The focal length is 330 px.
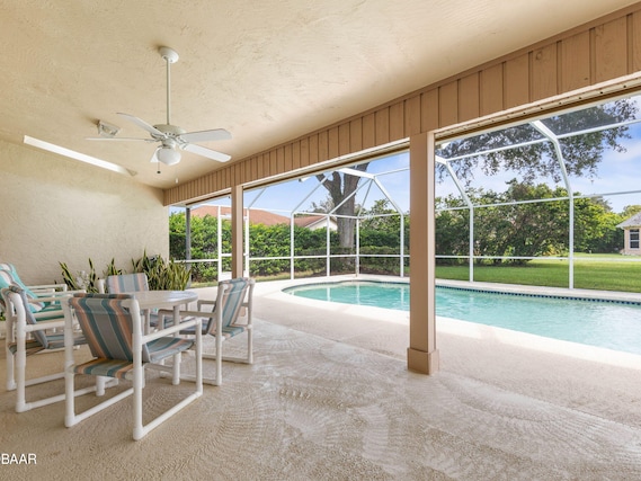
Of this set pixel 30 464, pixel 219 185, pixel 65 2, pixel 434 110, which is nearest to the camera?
pixel 30 464

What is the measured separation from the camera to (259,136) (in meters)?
4.51

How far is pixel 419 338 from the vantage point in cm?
324

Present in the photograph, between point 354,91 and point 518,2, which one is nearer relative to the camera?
point 518,2

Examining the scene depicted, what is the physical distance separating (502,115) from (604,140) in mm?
9671

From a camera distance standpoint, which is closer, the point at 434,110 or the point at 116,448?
the point at 116,448

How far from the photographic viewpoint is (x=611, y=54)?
2.18m

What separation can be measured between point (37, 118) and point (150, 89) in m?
2.65

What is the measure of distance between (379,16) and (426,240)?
1890 mm

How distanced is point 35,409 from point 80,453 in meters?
0.88

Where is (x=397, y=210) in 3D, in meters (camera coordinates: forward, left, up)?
(11.07, -2.51, 1.00)

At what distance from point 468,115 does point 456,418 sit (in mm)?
2374

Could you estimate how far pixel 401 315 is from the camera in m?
5.68

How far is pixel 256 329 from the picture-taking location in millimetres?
4748

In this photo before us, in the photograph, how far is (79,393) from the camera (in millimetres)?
2590

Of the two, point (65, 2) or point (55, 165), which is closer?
point (65, 2)

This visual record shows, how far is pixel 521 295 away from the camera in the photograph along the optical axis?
8422mm

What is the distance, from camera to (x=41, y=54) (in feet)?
9.56

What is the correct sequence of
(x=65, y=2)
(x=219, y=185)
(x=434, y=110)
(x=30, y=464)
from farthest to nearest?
(x=219, y=185) > (x=434, y=110) > (x=65, y=2) > (x=30, y=464)

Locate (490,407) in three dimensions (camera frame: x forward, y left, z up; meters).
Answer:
(2.53, -1.27, -1.25)

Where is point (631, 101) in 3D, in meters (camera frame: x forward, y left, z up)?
(7.10, -6.38, 2.85)

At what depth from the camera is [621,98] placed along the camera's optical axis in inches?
96.6

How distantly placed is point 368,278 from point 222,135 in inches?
372
